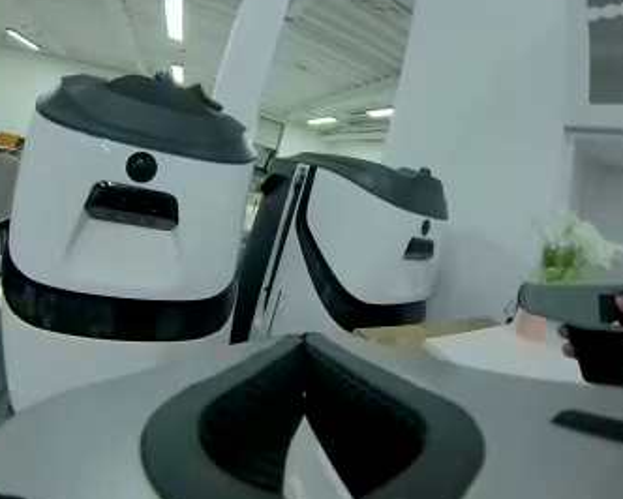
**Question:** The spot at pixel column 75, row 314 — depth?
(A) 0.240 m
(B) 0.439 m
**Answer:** B

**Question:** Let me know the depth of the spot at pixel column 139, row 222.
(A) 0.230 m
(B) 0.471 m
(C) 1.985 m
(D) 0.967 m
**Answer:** B

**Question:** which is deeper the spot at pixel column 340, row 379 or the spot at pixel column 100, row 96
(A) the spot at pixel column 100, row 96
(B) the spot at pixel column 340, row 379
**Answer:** A

